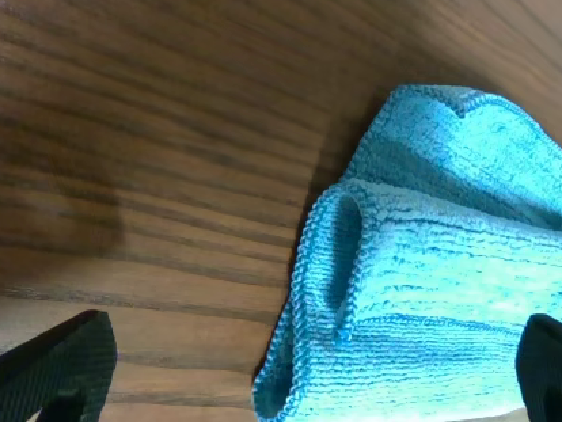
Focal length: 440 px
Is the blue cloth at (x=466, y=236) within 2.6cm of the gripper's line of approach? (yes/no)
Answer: No
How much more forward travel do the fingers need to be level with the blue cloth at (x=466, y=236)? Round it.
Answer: 6cm
